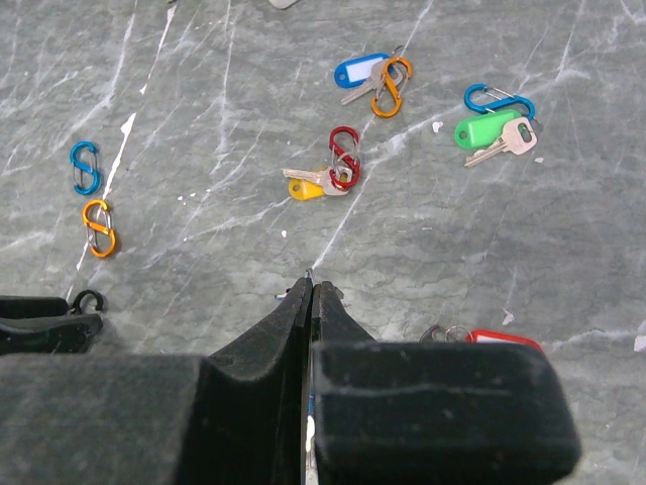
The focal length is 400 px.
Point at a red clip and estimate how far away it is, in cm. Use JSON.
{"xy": [355, 166], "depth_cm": 29.4}
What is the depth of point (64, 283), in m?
0.314
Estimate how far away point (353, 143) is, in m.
0.306
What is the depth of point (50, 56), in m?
0.382
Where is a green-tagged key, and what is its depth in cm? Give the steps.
Pixel: (476, 131)
Edge pixels: (485, 115), (491, 143)
Apparent size = √((491 − 485)² + (143 − 115)²) = 29 px
Actual size ≈ 2.1 cm
Distance = focal length × actual size ÷ apparent size = 400 × 2.1 ÷ 29 = 29.0 cm
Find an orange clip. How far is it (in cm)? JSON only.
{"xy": [93, 226], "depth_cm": 31.9}
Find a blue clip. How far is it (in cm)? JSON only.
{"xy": [91, 169], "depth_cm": 33.2}
